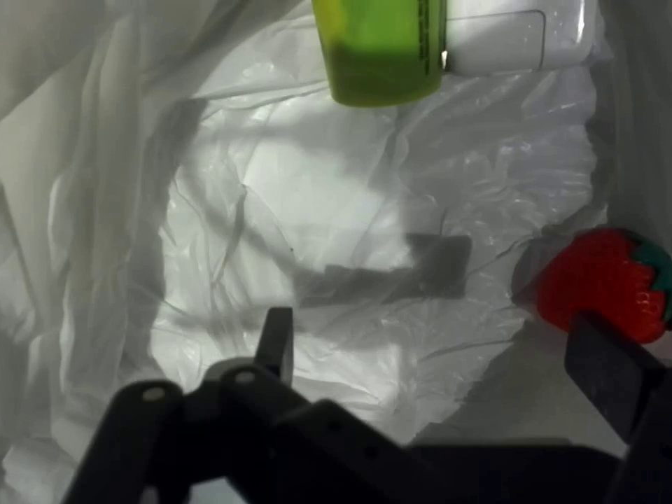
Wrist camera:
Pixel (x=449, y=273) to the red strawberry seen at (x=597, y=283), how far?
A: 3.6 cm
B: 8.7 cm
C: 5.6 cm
C

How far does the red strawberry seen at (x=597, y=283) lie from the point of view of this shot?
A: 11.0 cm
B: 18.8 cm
B

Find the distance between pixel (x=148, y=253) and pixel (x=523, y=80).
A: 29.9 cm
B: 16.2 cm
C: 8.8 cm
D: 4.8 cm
B

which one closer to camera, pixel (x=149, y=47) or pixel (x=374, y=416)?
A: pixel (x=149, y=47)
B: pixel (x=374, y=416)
A

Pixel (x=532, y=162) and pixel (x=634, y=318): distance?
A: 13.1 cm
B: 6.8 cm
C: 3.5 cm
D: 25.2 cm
B

